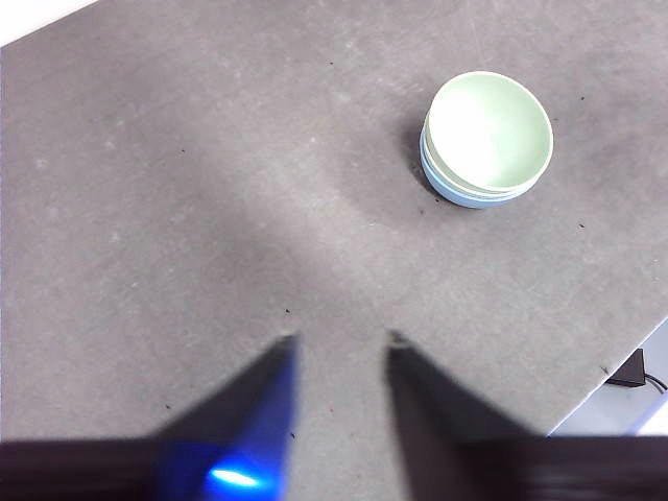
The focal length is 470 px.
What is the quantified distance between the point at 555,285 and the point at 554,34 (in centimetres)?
37.9

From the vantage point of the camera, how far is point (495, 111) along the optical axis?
0.556 meters

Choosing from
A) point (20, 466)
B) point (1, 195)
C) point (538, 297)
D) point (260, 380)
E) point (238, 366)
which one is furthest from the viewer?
point (1, 195)

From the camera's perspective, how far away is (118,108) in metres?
0.604

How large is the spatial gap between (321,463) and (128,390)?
20.3cm

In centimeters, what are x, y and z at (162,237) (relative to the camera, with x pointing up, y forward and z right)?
(1.6, 53.7, -20.3)

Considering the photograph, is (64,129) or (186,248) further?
(64,129)

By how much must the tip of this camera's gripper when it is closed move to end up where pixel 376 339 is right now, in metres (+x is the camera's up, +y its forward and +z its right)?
(-0.066, 0.362, 0.036)

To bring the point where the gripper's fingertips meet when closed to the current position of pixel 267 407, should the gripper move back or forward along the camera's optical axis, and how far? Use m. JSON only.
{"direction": "back", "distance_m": 0.036}

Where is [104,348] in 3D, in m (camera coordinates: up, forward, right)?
(-0.099, 0.487, -0.242)

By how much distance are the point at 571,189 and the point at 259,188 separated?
1.228ft

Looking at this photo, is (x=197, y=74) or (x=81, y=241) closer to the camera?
(x=81, y=241)

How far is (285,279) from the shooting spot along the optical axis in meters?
0.518

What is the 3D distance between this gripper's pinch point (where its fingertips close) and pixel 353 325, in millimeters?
371

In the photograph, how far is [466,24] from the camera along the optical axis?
2.218 ft

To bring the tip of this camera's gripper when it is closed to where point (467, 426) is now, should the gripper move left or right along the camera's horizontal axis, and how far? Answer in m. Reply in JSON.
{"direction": "right", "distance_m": 0.021}

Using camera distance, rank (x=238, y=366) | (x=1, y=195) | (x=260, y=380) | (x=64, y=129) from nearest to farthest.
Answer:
(x=260, y=380) < (x=238, y=366) < (x=1, y=195) < (x=64, y=129)

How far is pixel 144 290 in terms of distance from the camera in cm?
51.2

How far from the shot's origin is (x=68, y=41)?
0.643 metres

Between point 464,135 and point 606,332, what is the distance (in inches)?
10.73

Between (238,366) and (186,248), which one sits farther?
(186,248)

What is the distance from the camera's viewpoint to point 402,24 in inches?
26.47

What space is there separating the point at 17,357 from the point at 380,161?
447 mm

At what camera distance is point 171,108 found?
60.6 centimetres

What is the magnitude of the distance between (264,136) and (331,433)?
1.174 feet

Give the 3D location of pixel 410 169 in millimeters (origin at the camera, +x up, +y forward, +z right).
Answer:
(99, 576, 84)

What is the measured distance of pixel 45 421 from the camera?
460 millimetres
